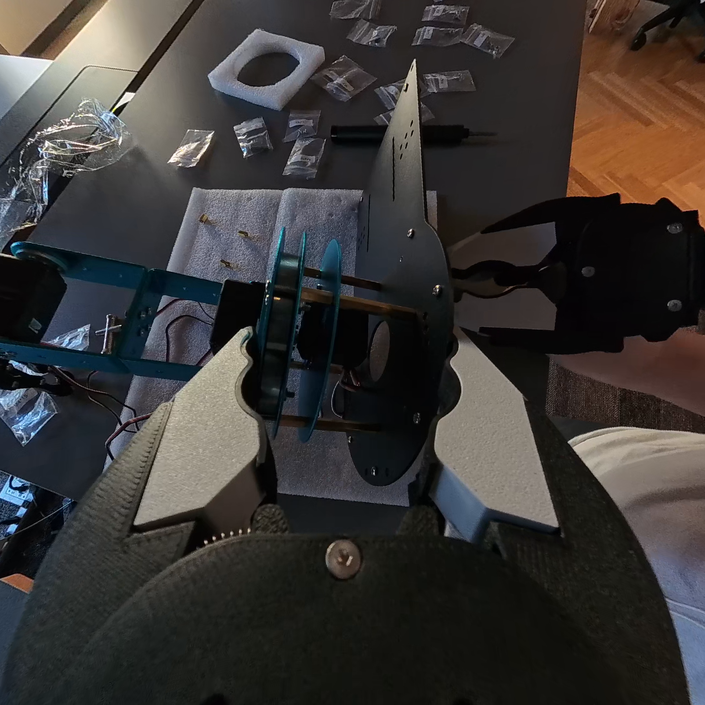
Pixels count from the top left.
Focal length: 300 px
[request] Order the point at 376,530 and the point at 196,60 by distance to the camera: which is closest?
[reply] point at 376,530
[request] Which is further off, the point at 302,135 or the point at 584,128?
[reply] point at 584,128
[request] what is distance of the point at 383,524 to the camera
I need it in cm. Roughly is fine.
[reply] 23
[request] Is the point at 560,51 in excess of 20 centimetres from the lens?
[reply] Yep
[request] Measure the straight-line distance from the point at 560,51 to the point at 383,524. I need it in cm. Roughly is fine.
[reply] 60
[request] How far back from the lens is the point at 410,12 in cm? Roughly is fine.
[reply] 43
